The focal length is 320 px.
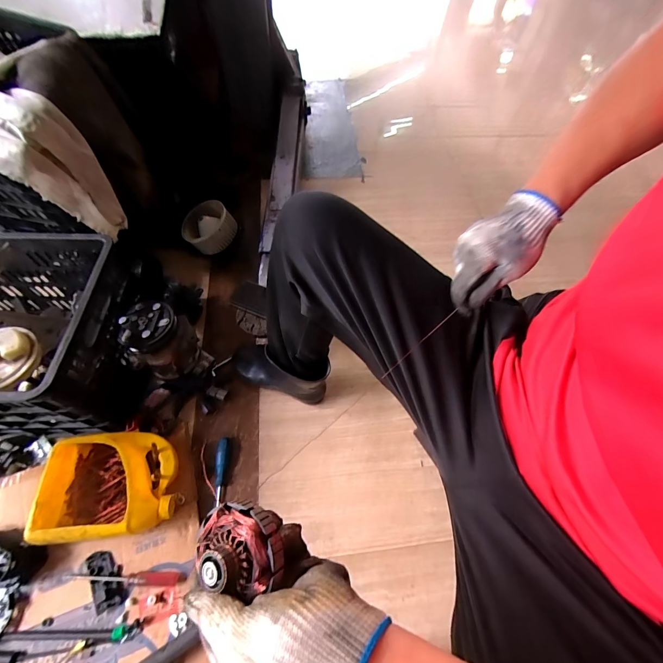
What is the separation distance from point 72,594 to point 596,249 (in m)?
1.606

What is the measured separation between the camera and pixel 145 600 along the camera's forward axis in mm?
574

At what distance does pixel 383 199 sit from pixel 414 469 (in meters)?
0.982

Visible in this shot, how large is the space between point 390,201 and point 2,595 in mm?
1434

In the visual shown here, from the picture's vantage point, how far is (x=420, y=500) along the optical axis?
2.231 feet

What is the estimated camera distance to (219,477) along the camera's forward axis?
67.0cm

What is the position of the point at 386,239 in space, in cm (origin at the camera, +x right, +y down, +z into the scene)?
(7.5, -12.4, 42.8)

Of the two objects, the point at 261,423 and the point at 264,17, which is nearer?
the point at 261,423

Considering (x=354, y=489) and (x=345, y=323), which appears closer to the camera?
(x=345, y=323)

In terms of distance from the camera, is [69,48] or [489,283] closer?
[489,283]

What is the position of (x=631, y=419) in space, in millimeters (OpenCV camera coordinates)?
(197, 58, 208)

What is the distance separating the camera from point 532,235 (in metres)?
0.346

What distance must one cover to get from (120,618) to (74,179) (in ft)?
2.648

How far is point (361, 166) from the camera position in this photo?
4.386ft

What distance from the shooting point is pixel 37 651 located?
53.4cm

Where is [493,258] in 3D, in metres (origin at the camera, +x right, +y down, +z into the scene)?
(0.178, -0.080, 0.348)

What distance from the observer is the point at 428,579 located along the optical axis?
2.013 ft

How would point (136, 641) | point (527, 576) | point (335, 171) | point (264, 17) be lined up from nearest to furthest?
1. point (527, 576)
2. point (136, 641)
3. point (264, 17)
4. point (335, 171)

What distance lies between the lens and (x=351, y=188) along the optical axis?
1251 mm

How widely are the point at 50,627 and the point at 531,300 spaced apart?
0.982 meters

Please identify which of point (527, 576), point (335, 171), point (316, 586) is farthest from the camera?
point (335, 171)

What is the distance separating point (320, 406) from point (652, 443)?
63.1cm

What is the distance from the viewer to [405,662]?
0.637ft
